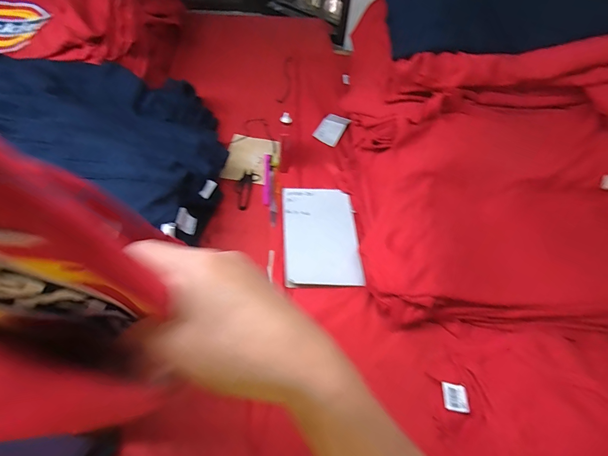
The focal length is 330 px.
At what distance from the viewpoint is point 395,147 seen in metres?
0.580

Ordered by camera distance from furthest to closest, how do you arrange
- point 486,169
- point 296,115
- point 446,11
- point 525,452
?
point 296,115 > point 486,169 > point 446,11 > point 525,452

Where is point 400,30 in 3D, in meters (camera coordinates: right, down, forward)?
(0.158, -0.322, 0.531)

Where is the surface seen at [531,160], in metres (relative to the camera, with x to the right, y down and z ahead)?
(0.398, -0.118, 0.571)

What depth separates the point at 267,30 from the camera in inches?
37.02

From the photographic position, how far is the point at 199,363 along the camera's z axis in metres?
0.152

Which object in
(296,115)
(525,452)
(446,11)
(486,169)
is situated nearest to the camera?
(525,452)

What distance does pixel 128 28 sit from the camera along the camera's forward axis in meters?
0.646

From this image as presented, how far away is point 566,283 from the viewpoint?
0.500 m

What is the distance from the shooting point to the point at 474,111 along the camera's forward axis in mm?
574

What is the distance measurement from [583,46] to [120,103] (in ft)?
2.446

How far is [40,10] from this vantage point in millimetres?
685

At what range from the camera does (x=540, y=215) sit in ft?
1.818

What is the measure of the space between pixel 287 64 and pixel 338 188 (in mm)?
443

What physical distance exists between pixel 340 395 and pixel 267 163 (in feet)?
1.827

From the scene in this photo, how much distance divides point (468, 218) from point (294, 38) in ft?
2.388

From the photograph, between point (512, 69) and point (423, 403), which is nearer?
point (423, 403)

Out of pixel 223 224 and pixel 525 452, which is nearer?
pixel 525 452

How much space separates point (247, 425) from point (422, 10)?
26.09 inches

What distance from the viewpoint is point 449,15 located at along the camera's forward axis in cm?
51.3

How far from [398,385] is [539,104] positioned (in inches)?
21.14

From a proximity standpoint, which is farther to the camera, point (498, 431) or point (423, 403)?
point (423, 403)

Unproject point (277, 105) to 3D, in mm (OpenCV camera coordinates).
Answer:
(-65, -298, 789)
